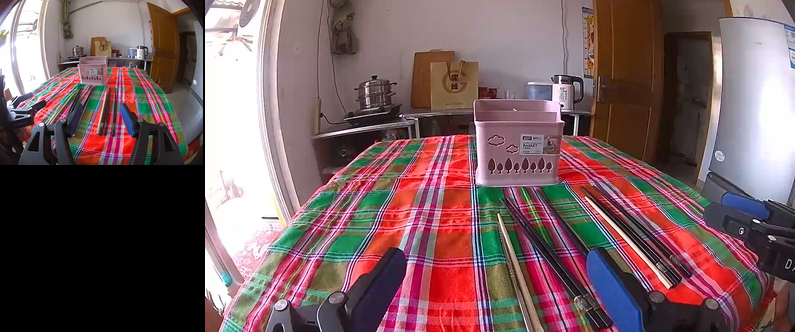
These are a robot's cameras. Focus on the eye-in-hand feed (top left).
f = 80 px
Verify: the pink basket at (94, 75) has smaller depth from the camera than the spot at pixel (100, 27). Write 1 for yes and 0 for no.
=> 1
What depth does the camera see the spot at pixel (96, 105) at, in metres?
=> about 0.268 m
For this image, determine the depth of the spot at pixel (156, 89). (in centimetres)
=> about 31.3 cm
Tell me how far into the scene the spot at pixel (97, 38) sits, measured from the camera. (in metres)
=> about 1.518 m
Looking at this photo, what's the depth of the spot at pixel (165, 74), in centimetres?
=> about 118.6 cm
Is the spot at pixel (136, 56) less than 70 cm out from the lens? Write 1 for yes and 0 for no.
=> 0
